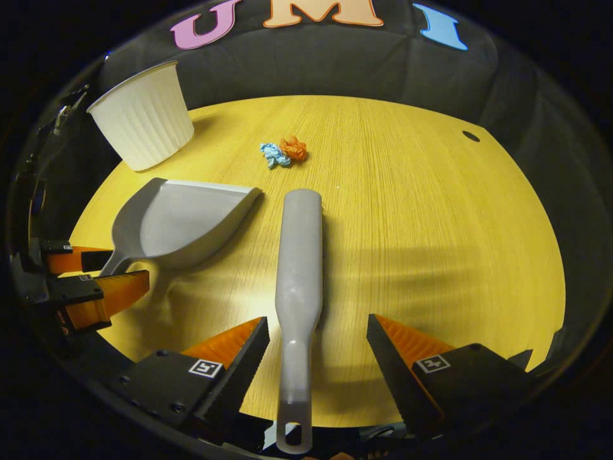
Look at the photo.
So how far is the broom @ (296,281) from the point at (461,272), in millimetres? Format: JSON
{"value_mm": 192}
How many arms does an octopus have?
Eight
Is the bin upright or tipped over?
Upright
is the broom @ (296,281) closer than 70 mm to the camera
Format: JSON
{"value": false}
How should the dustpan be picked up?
By its handle, keeping it level
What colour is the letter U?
Pinkish purple
